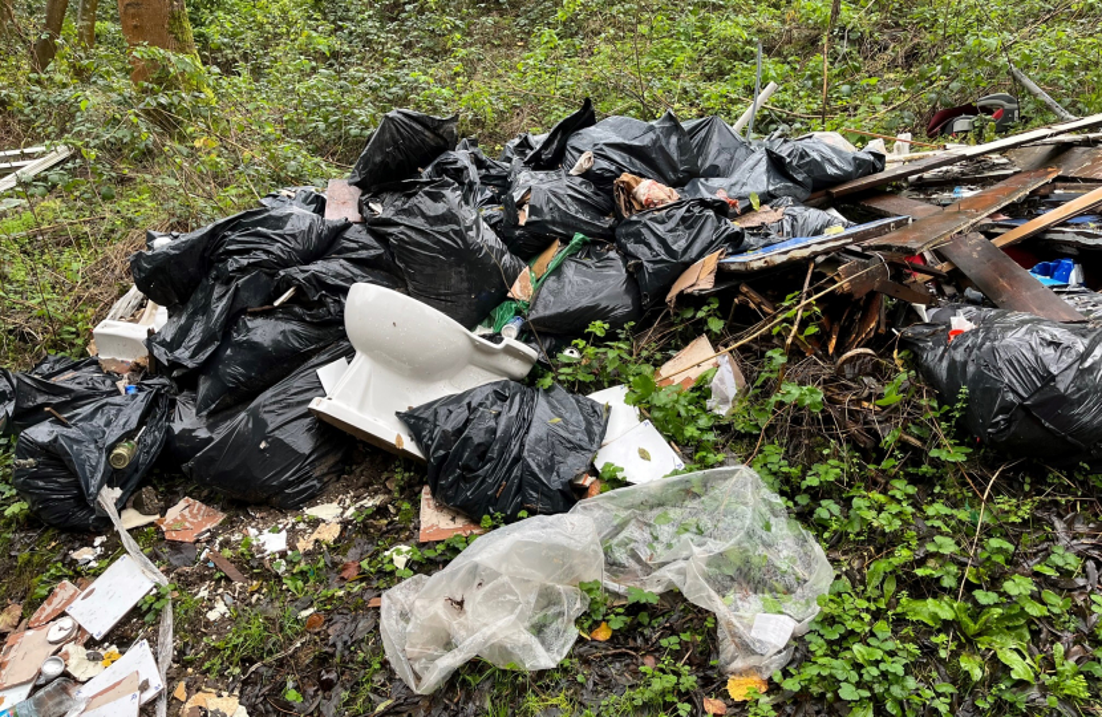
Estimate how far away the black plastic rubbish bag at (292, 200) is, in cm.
346.0
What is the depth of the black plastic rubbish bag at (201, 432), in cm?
263.7
